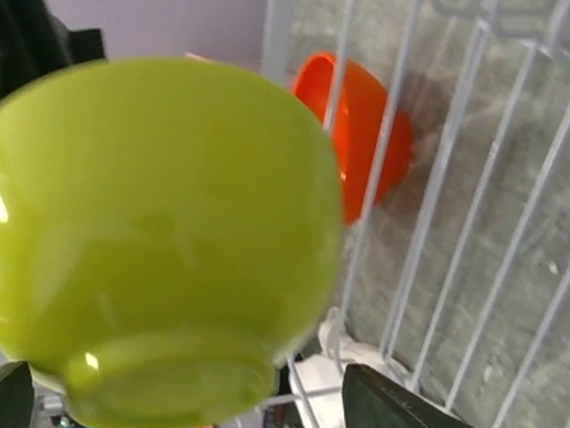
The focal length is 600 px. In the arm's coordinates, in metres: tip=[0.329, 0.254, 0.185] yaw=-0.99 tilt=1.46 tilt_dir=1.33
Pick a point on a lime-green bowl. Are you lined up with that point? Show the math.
Lime-green bowl: at (144, 207)
Going straight down, the gripper lands at: (262, 373)
Offset right in the image ~ 0.024 m, ignoring height (the point only appears left of the landing spot because of the viewpoint)
Offset up in the image ~ 0.040 m
Image right, in the arm's axes = (cos(yaw), sin(yaw)) = (cos(-0.99), sin(-0.99)) = (0.549, -0.836)
Image up, in the arm's axes = (-sin(yaw), cos(yaw)) = (0.836, 0.549)
Move = offset right * image right + offset up * image up = 0.024 * (0.549, -0.836) + 0.040 * (0.836, 0.549) = (0.047, 0.002) m
Goal = tip + move = (0.329, 0.254) + (0.047, 0.002) = (0.376, 0.256) m
Length of the move = sqrt(0.047**2 + 0.002**2) = 0.047 m
Lined up (within 0.02 m)? 0.047 >= 0.02, so no
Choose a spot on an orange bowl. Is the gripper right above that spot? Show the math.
Orange bowl: at (364, 96)
Going straight down, the gripper lands at: (262, 373)
Offset right in the image ~ -0.177 m, ignoring height (the point only appears right of the landing spot because of the viewpoint)
Offset up in the image ~ 0.124 m
Image right, in the arm's axes = (cos(yaw), sin(yaw)) = (cos(-0.99), sin(-0.99)) = (0.549, -0.836)
Image up, in the arm's axes = (-sin(yaw), cos(yaw)) = (0.836, 0.549)
Move = offset right * image right + offset up * image up = -0.177 * (0.549, -0.836) + 0.124 * (0.836, 0.549) = (0.006, 0.216) m
Goal = tip + move = (0.329, 0.254) + (0.006, 0.216) = (0.335, 0.470) m
Length of the move = sqrt(0.006**2 + 0.216**2) = 0.216 m
Lined up (within 0.02 m)? 0.216 >= 0.02, so no
